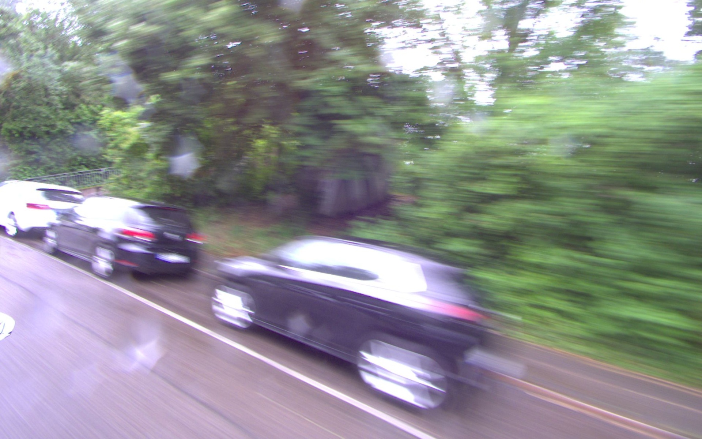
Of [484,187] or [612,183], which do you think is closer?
[612,183]

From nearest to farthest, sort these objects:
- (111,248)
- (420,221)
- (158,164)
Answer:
(111,248) → (420,221) → (158,164)

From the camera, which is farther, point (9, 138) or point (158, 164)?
point (9, 138)

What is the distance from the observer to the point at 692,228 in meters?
5.09

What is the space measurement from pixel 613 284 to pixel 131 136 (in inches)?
633

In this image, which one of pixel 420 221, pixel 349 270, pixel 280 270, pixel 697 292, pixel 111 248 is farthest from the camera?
pixel 420 221

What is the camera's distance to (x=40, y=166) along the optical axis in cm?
1775

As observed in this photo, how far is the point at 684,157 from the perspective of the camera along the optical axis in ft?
17.0

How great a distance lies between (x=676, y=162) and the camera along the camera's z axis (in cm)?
527

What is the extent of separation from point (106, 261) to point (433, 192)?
20.2 ft

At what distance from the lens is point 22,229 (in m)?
8.97

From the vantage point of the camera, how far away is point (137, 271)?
7048mm

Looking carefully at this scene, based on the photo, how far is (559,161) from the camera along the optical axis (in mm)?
5683

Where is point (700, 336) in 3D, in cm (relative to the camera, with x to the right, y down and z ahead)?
(494, 145, 512)

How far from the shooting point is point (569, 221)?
20.2 feet

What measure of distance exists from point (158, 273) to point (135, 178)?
9008 mm

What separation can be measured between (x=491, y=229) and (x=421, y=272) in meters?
3.74

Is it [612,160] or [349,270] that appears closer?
[349,270]

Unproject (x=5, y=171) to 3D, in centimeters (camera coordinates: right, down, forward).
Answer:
(-1686, -273, 1754)

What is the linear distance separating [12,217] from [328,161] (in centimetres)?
825

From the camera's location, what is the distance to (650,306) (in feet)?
17.1

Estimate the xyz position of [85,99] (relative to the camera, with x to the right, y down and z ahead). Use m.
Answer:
(-13.80, -6.45, 18.66)

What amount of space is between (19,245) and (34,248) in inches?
26.1
